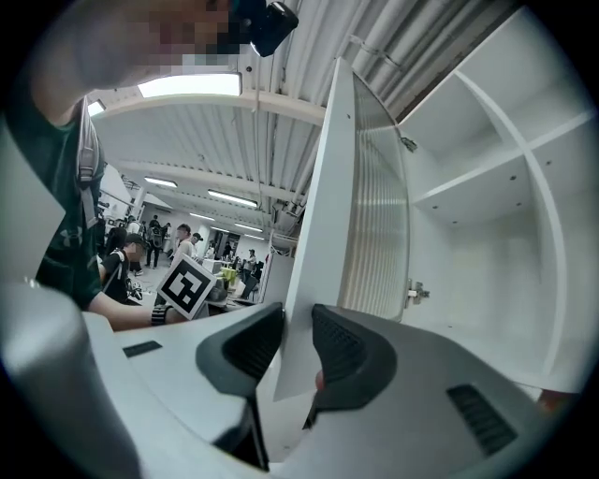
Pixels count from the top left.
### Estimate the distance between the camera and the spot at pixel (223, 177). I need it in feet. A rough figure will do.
around 9 feet

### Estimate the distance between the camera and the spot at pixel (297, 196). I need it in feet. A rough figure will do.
around 7 feet

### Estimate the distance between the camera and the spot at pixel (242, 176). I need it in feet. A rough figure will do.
around 9 feet

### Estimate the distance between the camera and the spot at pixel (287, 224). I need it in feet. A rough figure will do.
around 12 feet

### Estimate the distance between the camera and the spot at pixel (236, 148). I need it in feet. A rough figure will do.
around 6 feet

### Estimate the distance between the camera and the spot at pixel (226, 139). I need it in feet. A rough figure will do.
around 6 feet

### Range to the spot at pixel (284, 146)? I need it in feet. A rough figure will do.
around 6 feet

